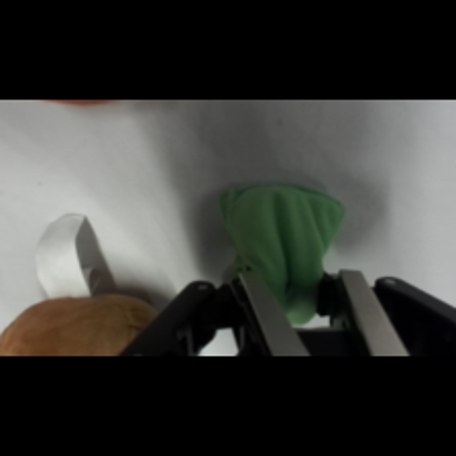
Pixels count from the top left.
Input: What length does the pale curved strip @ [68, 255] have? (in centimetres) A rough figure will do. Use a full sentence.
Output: The physical length of the pale curved strip @ [68, 255] comes to roughly 5 centimetres.
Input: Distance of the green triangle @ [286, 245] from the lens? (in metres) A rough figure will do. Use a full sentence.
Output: The camera is separated from the green triangle @ [286, 245] by 0.13 metres.
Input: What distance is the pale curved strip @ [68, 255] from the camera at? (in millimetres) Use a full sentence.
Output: Along the camera's viewing axis, the pale curved strip @ [68, 255] is 141 millimetres out.
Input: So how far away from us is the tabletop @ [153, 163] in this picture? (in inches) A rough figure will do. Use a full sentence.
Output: The camera sees the tabletop @ [153, 163] at a depth of 6 inches.
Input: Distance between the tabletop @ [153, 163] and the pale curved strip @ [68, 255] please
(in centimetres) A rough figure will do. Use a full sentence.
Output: distance from the tabletop @ [153, 163] to the pale curved strip @ [68, 255] is roughly 7 centimetres
